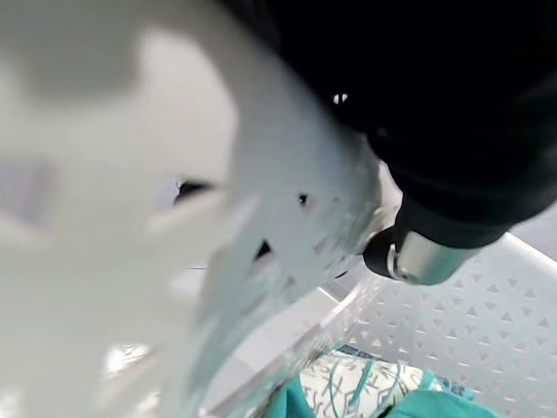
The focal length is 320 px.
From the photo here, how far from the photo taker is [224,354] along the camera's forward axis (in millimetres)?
73

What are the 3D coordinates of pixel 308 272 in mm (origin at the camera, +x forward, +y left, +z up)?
(83, -8, -17)

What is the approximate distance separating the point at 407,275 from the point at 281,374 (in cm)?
5.7

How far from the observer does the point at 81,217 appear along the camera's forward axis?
38 millimetres

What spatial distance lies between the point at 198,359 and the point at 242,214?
0.113 feet

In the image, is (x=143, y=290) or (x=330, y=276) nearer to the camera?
(x=143, y=290)

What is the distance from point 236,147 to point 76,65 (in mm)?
21

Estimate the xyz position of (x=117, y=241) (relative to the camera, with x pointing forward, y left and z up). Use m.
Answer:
(0.041, 0.020, -0.004)

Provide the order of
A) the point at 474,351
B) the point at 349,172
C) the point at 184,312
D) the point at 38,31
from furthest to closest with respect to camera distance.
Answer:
the point at 474,351, the point at 349,172, the point at 184,312, the point at 38,31

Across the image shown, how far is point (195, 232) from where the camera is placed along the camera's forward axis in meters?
0.049

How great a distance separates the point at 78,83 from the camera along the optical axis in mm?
35

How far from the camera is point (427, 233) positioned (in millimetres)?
74

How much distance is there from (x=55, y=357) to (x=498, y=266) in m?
0.217

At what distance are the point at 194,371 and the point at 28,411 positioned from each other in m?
0.030

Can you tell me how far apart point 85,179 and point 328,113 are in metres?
0.042

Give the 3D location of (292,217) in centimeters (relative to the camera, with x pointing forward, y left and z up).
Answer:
(6.7, -0.3, -0.2)

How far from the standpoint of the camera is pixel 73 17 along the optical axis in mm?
34

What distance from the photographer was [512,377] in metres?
0.183

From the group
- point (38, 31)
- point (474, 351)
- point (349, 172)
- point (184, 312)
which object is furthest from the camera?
point (474, 351)

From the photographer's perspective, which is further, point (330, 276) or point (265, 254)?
point (330, 276)

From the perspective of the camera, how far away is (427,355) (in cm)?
20.3

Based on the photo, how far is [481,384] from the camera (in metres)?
0.190

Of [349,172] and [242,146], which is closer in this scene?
[242,146]
